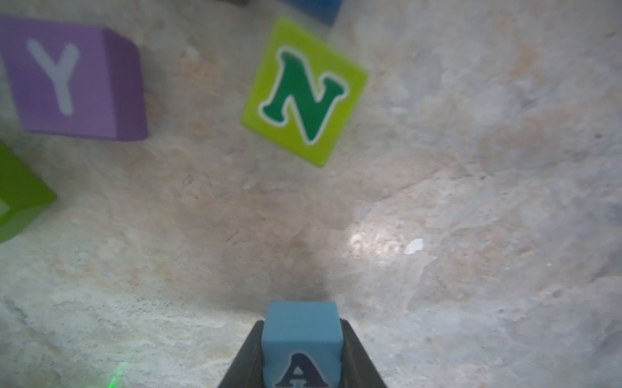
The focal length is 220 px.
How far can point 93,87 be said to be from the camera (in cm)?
6.5

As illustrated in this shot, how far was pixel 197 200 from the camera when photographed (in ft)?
0.290

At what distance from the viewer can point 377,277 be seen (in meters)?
0.102

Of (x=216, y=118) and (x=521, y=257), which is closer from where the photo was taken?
(x=216, y=118)

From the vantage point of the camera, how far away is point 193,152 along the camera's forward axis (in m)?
0.082

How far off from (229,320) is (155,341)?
0.041 metres

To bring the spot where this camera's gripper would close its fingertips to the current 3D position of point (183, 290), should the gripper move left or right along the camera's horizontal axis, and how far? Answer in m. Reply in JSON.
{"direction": "left", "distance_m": 0.057}

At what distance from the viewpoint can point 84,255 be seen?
0.312 feet

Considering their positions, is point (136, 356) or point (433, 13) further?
point (136, 356)

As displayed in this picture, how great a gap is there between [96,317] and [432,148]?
0.169m

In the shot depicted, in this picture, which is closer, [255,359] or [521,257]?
[255,359]

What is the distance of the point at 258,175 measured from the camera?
8.6cm

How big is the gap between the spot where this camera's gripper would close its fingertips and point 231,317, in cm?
3.8

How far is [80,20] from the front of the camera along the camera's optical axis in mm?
70

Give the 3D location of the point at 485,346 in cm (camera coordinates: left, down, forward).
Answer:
(-9.8, 7.3, 11.7)

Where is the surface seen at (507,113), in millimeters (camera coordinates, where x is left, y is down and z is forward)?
(-75, -31, 80)

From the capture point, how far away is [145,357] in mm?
115

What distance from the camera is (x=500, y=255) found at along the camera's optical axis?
0.100m

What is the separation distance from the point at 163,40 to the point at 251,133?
0.126 feet

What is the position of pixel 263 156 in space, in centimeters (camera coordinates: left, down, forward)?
(1.5, -1.6, 8.4)

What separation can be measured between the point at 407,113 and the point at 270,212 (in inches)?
2.48

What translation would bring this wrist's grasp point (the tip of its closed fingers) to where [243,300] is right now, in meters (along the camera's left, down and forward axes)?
(0.029, -0.006, 0.009)

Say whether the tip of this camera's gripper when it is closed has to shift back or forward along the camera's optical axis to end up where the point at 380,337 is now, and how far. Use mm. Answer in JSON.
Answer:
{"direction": "forward", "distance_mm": 19}

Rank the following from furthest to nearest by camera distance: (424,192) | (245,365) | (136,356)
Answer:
(136,356), (424,192), (245,365)

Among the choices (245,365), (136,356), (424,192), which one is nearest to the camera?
(245,365)
